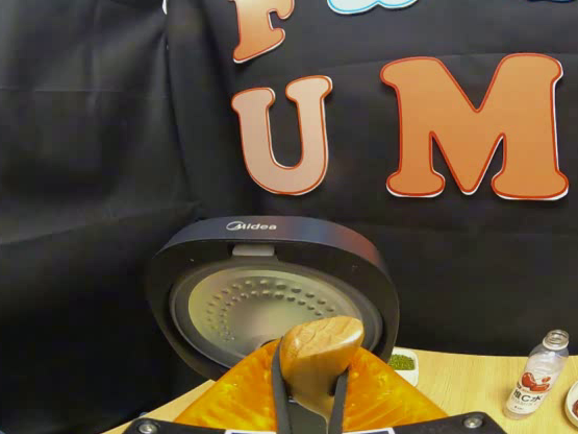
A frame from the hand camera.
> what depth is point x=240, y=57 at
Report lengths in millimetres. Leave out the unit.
814
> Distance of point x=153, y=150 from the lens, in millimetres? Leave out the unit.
997
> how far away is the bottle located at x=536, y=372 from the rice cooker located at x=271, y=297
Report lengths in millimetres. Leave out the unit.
390
